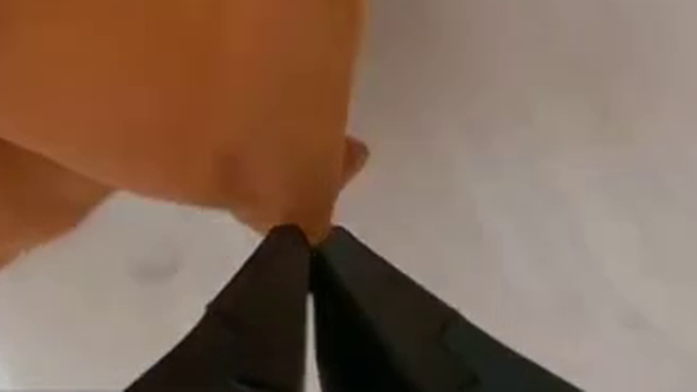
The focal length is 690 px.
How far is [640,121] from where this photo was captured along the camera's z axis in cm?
13.6

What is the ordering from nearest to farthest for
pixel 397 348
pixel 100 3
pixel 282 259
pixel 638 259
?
pixel 397 348 → pixel 282 259 → pixel 100 3 → pixel 638 259

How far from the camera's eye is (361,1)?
0.409ft

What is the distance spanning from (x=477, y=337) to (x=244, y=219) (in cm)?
7.5

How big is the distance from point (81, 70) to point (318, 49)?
47mm

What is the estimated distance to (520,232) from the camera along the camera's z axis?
0.477ft

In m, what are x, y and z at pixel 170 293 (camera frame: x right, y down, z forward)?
(-0.040, 0.022, 0.154)

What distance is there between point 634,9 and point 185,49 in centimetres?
8.2

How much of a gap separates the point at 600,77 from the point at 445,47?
0.093ft

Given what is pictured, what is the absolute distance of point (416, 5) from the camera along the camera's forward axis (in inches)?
5.02

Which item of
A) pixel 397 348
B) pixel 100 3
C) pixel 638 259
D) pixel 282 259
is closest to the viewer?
pixel 397 348

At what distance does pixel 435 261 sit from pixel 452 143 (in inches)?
1.03

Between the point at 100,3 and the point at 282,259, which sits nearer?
the point at 282,259

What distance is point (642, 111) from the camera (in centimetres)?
13.5

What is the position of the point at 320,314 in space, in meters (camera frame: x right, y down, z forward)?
(-0.004, 0.016, 0.096)

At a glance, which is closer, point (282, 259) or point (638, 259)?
point (282, 259)

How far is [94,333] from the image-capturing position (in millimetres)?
159

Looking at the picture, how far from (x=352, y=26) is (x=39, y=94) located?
64 mm

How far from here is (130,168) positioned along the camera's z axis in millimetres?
136

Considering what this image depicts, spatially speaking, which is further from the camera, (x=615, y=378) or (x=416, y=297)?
(x=615, y=378)

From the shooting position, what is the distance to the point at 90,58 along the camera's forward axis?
0.13m

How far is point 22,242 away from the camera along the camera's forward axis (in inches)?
5.77

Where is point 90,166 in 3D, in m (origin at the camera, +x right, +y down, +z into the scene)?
(-0.053, -0.006, 0.137)
